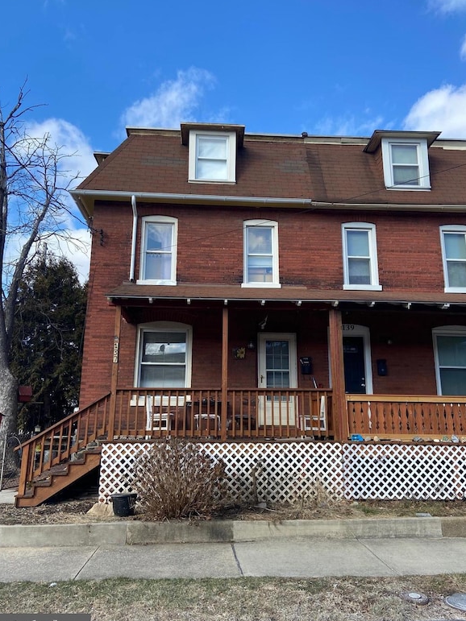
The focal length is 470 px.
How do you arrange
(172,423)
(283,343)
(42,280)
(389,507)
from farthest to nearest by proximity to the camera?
(42,280) > (283,343) > (172,423) > (389,507)

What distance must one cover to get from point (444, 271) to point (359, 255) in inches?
84.2

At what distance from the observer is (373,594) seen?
4.61 m

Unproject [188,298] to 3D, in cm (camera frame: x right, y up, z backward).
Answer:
(-84, 23, -880)

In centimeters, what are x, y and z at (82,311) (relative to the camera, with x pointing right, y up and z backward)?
(-611, -3, -1904)

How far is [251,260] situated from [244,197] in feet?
5.05

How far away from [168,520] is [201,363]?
4.39m

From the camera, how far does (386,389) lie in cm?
1099

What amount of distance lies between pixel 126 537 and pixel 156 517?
476mm

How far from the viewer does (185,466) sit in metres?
7.05

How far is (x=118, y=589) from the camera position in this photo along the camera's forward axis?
4.73 m

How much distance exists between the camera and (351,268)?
11.6 m

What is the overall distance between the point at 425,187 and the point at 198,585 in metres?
11.0

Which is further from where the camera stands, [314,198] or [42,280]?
[42,280]

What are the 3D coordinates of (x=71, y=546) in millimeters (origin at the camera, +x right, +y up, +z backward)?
(-2241, -3273, -6525)

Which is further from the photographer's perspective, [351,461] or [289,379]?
[289,379]

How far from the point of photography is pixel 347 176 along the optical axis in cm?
1251

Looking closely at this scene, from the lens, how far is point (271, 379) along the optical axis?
10929 mm

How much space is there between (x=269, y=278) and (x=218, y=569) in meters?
7.13

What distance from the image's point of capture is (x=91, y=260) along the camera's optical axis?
11152mm

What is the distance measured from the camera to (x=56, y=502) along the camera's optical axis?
8520 mm

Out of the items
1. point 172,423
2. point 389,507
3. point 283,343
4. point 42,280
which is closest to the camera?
point 389,507

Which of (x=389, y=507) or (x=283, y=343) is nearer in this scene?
(x=389, y=507)
